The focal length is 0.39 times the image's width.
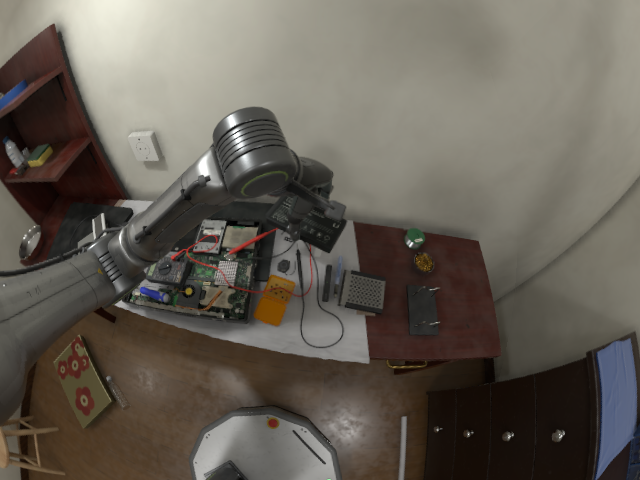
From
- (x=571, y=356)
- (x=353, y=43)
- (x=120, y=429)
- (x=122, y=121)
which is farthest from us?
(x=120, y=429)

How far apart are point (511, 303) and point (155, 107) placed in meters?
1.690

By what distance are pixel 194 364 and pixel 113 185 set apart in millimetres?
904

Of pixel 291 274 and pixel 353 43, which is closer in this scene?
pixel 353 43

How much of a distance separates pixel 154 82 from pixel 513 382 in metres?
1.244

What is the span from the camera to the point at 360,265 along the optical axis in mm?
623

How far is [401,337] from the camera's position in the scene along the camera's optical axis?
52.6 cm

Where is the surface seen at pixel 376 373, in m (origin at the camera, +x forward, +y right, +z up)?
(1.111, 0.282, -0.667)

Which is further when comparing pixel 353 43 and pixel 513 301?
pixel 513 301

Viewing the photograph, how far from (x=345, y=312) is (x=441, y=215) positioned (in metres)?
0.401

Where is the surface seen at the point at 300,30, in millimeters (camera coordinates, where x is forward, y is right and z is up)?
(321, -33, 356)

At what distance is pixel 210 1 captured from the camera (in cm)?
26.3

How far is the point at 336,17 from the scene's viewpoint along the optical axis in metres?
0.298

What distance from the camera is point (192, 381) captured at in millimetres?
985

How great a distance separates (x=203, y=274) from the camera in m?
0.545

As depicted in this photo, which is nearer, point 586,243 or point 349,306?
point 349,306

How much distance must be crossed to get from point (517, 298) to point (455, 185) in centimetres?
94.4

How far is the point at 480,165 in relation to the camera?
509mm

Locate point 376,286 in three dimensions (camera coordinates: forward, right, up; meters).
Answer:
(0.586, 0.136, -0.112)

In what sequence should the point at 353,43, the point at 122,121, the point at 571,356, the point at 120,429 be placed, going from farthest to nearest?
the point at 120,429 > the point at 571,356 > the point at 122,121 > the point at 353,43

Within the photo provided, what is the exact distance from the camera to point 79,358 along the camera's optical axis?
0.837 meters

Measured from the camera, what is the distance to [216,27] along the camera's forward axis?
0.308 metres

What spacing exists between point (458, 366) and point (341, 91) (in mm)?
1433
